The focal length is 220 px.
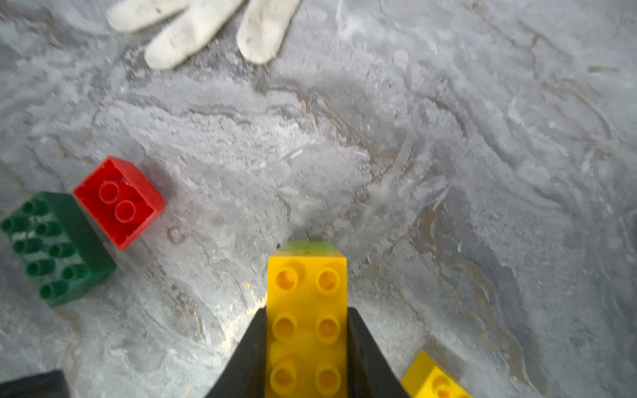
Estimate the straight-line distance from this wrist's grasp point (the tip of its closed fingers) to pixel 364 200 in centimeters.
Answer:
9.1

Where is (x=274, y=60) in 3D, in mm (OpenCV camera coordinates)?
(-27, -98, 174)

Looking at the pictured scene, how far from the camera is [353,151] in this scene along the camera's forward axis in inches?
6.55

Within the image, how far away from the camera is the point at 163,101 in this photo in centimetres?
16.9

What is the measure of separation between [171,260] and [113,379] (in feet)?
0.264

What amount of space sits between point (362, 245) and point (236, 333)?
0.338 ft

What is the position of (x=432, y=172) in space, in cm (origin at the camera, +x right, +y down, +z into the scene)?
(9.2, -1.6, 16.5)

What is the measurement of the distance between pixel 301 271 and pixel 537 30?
0.257 m

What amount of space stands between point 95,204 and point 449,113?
0.834ft

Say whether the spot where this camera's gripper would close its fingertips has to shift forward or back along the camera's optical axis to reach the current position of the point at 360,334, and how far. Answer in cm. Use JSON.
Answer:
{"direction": "back", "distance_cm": 1.9}

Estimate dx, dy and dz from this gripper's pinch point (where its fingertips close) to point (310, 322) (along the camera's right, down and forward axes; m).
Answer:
(0.000, -0.005, -0.010)

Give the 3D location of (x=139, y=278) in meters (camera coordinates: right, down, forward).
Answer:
(-0.118, 0.054, 0.155)

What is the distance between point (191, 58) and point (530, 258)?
0.287 metres

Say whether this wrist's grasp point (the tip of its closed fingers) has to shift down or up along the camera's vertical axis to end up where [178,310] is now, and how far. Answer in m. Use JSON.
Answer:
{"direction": "down", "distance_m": 0.024}

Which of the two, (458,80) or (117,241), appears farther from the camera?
(458,80)

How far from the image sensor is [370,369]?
0.207ft

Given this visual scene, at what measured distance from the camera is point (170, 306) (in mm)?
153

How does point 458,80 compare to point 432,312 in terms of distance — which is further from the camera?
point 458,80

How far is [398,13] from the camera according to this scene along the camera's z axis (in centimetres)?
17.9

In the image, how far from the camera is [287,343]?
83mm

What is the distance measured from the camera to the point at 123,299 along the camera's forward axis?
15.4 cm

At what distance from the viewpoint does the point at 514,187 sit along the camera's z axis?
165mm

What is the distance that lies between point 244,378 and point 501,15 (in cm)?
27.9

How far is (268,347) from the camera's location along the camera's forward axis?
8.3 centimetres

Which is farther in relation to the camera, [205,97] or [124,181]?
[205,97]
